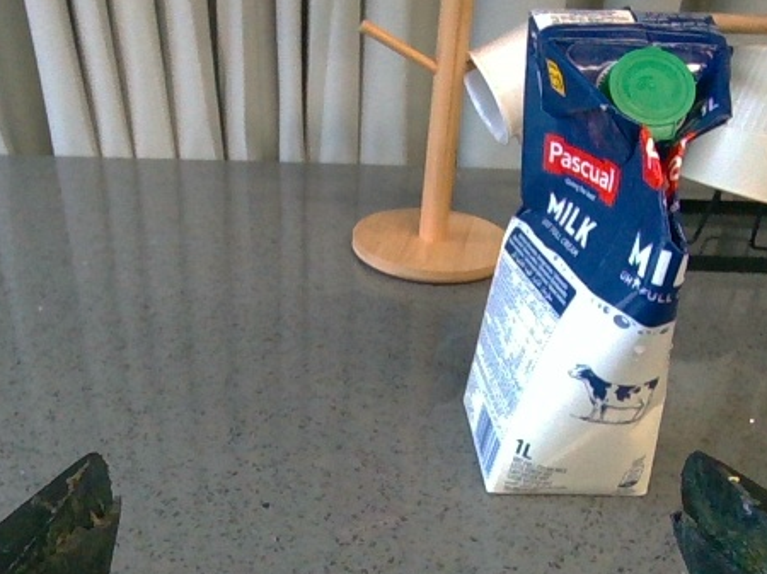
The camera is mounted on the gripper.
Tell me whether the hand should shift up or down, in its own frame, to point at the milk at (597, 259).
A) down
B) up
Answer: A) down
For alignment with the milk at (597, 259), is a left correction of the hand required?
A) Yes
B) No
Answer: B) No
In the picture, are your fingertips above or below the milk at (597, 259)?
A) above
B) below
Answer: B) below
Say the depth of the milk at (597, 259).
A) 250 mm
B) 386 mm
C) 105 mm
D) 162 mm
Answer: A) 250 mm
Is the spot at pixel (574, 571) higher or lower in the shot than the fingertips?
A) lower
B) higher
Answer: A) lower
